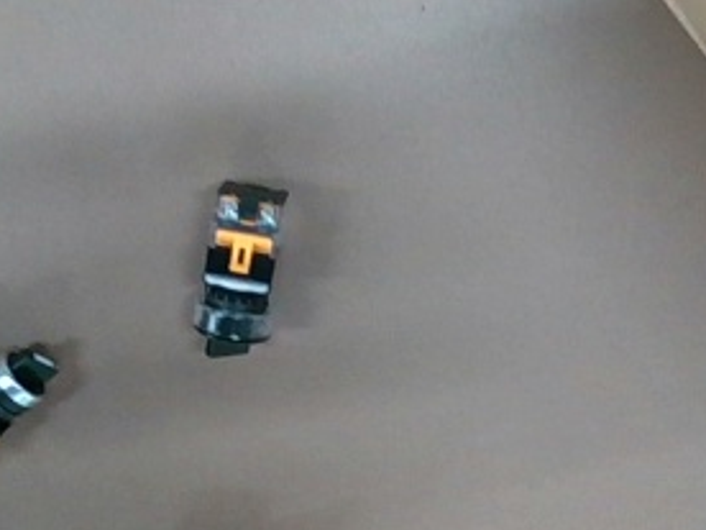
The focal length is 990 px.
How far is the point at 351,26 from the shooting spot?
1.431 ft

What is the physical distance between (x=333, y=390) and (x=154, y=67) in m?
0.17

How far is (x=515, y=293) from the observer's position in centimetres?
46.0

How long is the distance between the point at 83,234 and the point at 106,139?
0.04 m

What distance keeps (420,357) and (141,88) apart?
0.17 metres

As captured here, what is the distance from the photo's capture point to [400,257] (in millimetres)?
457

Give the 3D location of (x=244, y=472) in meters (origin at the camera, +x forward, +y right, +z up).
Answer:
(0.480, -0.053, -0.102)

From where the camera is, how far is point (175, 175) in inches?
17.73

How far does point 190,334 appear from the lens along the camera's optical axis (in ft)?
1.53

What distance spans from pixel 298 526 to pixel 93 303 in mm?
147

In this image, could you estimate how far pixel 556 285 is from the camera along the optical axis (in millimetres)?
460

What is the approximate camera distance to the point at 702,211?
45.2cm

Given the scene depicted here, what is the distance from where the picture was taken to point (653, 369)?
0.47 meters

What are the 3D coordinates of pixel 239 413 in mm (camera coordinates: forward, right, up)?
(474, -54, -72)

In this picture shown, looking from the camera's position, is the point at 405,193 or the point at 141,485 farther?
the point at 141,485

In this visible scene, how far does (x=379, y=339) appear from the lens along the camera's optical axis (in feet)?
1.53

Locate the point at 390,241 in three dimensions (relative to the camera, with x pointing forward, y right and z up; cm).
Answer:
(45.6, 1.7, 1.0)

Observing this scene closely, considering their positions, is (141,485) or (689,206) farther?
(141,485)

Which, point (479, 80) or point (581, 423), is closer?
point (479, 80)

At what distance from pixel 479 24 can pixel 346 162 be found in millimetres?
83

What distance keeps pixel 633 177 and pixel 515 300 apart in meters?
0.08
